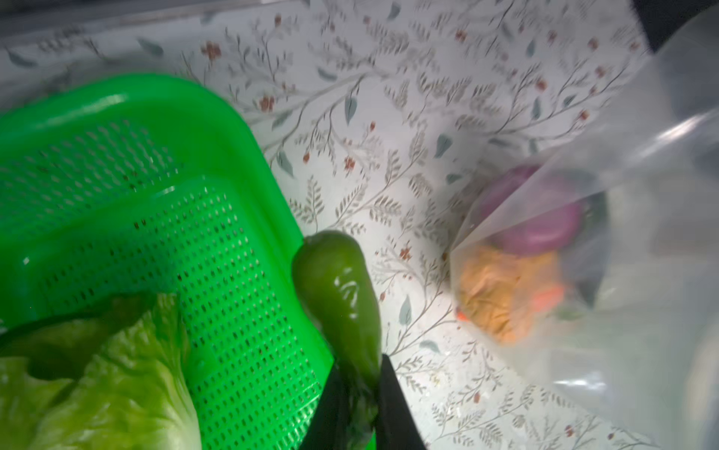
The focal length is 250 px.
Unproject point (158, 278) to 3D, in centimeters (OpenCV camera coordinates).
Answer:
(-18.7, 4.6, 23.5)

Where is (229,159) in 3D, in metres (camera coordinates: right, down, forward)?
(-0.107, -0.051, 0.209)

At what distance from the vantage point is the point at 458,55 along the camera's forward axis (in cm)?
32.3

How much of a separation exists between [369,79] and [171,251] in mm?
271

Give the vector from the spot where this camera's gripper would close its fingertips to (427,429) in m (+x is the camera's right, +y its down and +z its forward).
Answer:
(0.074, 0.154, 0.177)

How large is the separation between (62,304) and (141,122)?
16.8 centimetres

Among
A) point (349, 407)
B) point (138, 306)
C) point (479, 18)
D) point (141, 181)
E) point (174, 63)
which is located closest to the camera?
point (349, 407)

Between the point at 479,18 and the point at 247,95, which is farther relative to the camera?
the point at 479,18

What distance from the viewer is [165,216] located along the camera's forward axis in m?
0.241

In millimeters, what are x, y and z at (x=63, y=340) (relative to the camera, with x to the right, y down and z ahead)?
(-171, 62, 146)

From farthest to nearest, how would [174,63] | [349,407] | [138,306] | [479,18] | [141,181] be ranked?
[479,18]
[174,63]
[141,181]
[138,306]
[349,407]

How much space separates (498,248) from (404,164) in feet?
0.439

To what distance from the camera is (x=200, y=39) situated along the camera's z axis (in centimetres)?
26.6

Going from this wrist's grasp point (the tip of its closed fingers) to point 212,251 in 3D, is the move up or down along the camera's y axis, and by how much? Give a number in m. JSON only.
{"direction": "up", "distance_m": 0.027}

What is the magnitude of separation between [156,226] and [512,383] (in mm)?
412

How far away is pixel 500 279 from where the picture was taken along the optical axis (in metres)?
0.205

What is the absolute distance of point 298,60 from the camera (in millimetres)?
283

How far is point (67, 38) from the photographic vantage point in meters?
0.245

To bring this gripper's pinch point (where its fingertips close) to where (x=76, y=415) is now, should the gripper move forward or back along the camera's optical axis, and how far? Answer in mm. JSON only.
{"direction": "forward", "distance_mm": 38}

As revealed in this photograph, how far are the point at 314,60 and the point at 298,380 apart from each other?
320 millimetres

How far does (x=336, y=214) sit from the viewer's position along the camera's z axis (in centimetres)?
27.4

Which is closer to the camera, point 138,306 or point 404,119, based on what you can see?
point 138,306

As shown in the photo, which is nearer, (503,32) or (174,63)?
(174,63)

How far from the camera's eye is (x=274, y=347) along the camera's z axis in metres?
0.248

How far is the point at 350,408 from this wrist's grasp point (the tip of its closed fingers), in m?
0.014

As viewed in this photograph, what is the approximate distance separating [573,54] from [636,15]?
0.484 feet

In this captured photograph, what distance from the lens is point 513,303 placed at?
0.659ft
